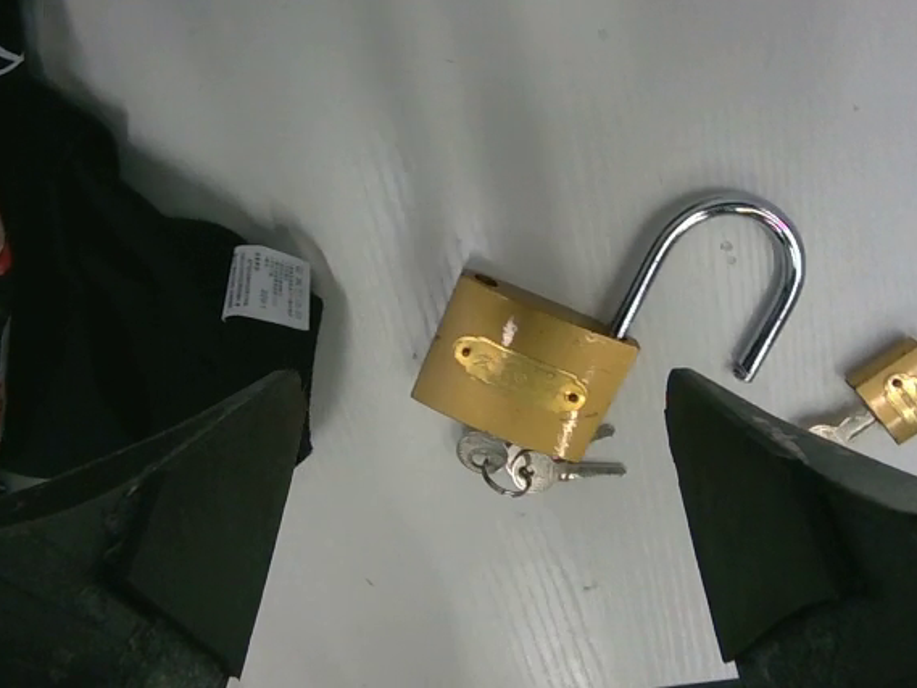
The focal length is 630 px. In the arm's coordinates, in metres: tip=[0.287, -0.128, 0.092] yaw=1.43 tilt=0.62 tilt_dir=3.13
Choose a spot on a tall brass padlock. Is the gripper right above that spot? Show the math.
Tall brass padlock: at (519, 366)
Where the gripper would land: (501, 308)
Offset right in the image: about 0.006 m
Offset up in the image: about -0.020 m
Image right, in the arm's axes = (cos(yaw), sin(yaw)) = (cos(1.43), sin(1.43)) = (0.140, 0.990)
Image up, in the arm's axes = (-sin(yaw), cos(yaw)) = (-0.990, 0.140)
Move = offset right * image right + offset up * image up = 0.006 * (0.140, 0.990) + (-0.020) * (-0.990, 0.140) = (0.021, 0.003) m
Target = tip + move = (0.287, -0.128) + (0.021, 0.003) = (0.308, -0.125) m
Distance to move = sqrt(0.021^2 + 0.003^2) = 0.021 m
Lined up (within 0.02 m)? 0.021 >= 0.02, so no
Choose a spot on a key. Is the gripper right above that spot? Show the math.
Key: at (537, 471)
Where the gripper would land: (501, 308)
Offset right in the image: about 0.012 m
Offset up in the image: about -0.071 m
Image right, in the arm's axes = (cos(yaw), sin(yaw)) = (cos(1.43), sin(1.43)) = (0.140, 0.990)
Image up, in the arm's axes = (-sin(yaw), cos(yaw)) = (-0.990, 0.140)
Move = offset right * image right + offset up * image up = 0.012 * (0.140, 0.990) + (-0.071) * (-0.990, 0.140) = (0.072, 0.002) m
Target = tip + move = (0.287, -0.128) + (0.072, 0.002) = (0.359, -0.126) m
Distance to move = sqrt(0.072^2 + 0.002^2) = 0.072 m
Lined up (within 0.02 m)? 0.072 >= 0.02, so no
